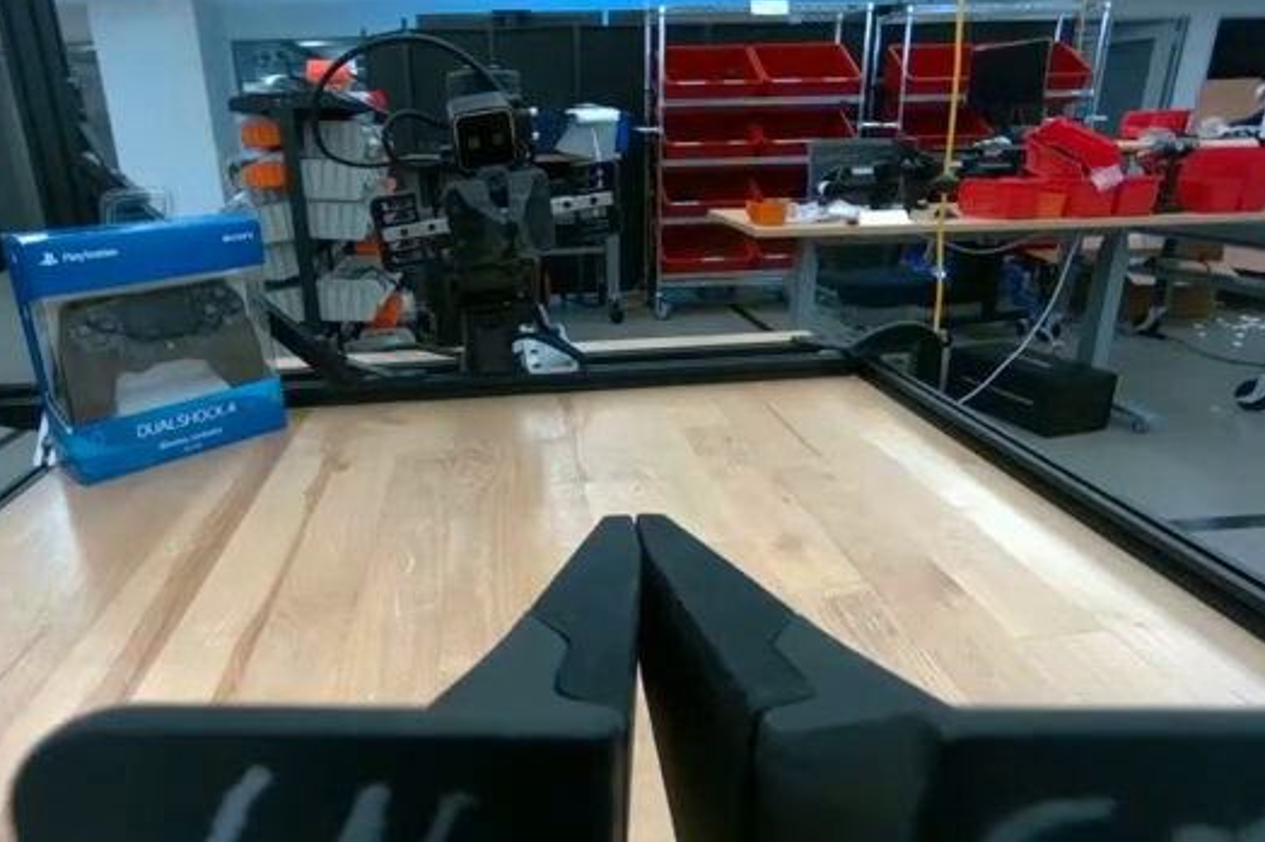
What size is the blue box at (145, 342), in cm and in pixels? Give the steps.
Actual size ≈ 18.2 cm
Opposite edges: (130, 225), (162, 462)
Size in pixels = √((162 − 130)² + (462 − 225)²) = 239 px
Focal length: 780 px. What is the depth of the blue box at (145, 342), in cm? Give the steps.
Depth = focal length × actual size / size in pixels = 780 × 18.2 / 239 = 59.4 cm
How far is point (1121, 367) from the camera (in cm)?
331.0
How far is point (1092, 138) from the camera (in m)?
2.430
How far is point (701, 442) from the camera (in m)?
0.618
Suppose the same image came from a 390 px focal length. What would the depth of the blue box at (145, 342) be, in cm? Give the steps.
Depth = focal length × actual size / size in pixels = 390 × 18.2 / 239 = 29.7 cm
